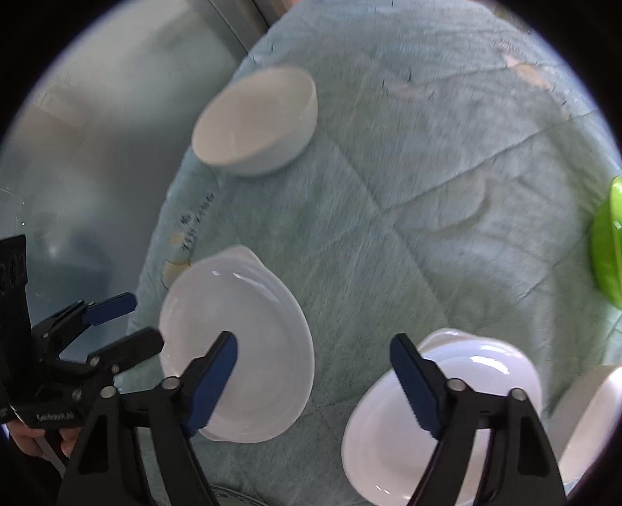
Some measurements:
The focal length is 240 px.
**Question:** Where in the image can you see a white plate?
**Answer:** (253,311)

**Question:** Distance from pixel (159,361) to pixel (189,252)? Tell me briefly.
**Answer:** Close to 10.4 centimetres.

**Question:** depth of the white bowl at (257,121)
Tell me briefly.
**Answer:** Roughly 18.0 centimetres.

**Question:** Let me know the depth of pixel (325,314). Answer in a sentence.
**Answer:** It's roughly 14.3 centimetres from the lens.

